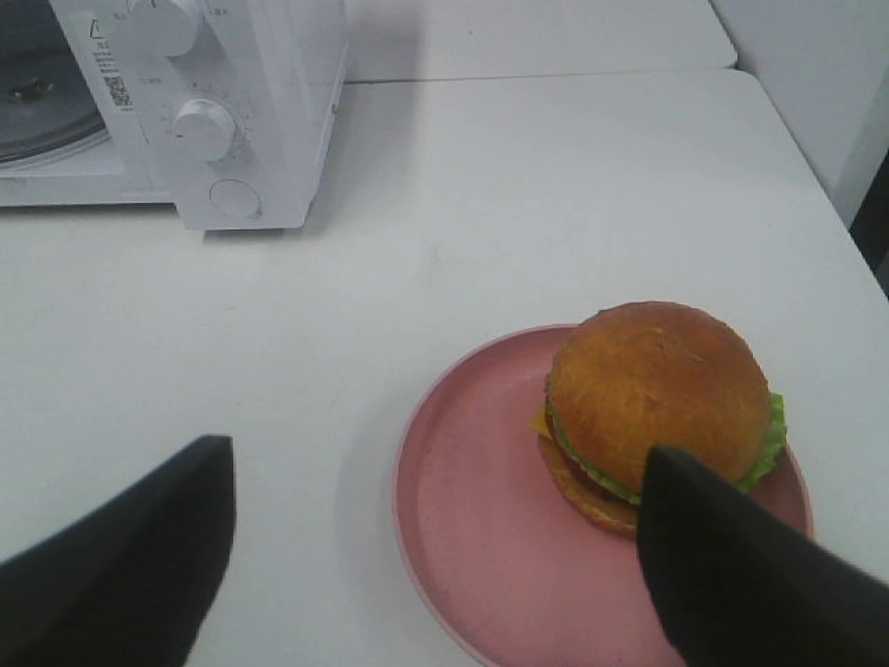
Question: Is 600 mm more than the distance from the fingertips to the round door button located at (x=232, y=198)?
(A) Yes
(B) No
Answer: A

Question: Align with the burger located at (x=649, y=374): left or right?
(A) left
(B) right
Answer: B

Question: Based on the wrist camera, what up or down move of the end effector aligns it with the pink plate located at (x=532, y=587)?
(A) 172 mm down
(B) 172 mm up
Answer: A

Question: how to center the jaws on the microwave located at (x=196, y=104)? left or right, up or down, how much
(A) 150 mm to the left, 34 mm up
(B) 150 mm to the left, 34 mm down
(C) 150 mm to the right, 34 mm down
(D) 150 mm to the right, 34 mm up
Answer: A

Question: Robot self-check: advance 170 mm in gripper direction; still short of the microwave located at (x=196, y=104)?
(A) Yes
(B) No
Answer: A

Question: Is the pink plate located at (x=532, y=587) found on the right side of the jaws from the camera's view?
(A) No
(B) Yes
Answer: B

